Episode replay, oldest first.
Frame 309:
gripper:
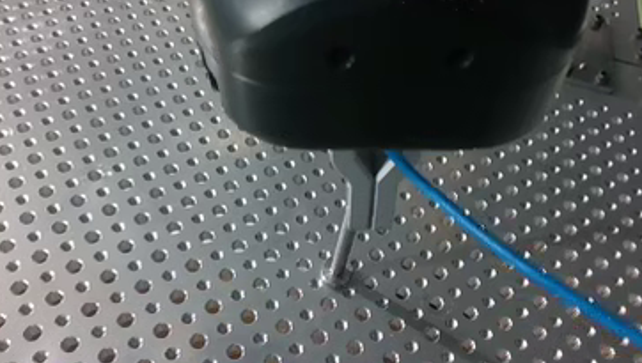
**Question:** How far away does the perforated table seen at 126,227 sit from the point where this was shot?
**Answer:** About 12.6 in.

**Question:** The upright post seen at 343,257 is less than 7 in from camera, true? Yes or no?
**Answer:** No.

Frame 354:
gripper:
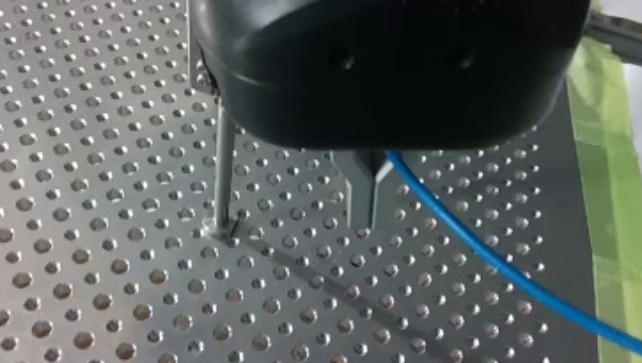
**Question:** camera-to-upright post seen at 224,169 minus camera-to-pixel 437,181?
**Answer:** About -3.5 in.

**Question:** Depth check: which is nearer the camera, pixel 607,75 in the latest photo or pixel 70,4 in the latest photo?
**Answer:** Pixel 70,4 in the latest photo.

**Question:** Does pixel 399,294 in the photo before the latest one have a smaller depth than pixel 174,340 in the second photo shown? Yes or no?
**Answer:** No.

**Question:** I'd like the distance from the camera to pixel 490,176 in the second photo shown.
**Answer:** About 14.3 in.

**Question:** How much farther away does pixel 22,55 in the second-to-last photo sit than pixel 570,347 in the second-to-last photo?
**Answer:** About 3.7 in.

